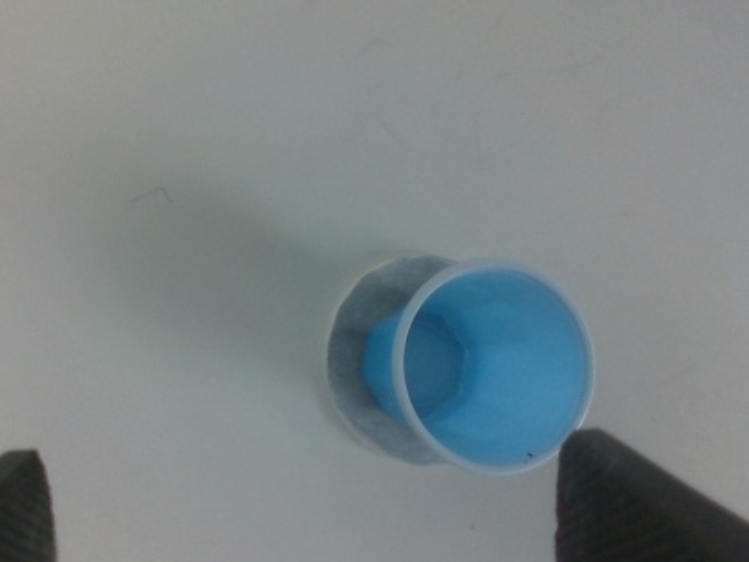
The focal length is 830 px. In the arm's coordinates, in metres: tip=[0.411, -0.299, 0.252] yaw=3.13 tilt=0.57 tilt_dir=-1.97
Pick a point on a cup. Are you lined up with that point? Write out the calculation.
Cup: at (477, 363)
Spot straight below the gripper: (175, 447)
Offset right in the picture ~ 0.130 m
Offset up in the picture ~ 0.030 m
Picture right, in the arm's axes = (cos(yaw), sin(yaw)) = (cos(3.13), sin(3.13)) = (-1.000, 0.012)
Picture up, in the arm's axes = (-sin(yaw), cos(yaw)) = (-0.012, -1.000)
Move = offset right * picture right + offset up * picture up = 0.130 * (-1.000, 0.012) + 0.030 * (-0.012, -1.000) = (-0.130, -0.028) m
Goal = tip + move = (0.411, -0.299) + (-0.130, -0.028) = (0.281, -0.327) m
Length of the move = sqrt((-0.130)**2 + (-0.028)**2) = 0.133 m
Lined up (within 0.02 m)? 0.133 >= 0.02, so no
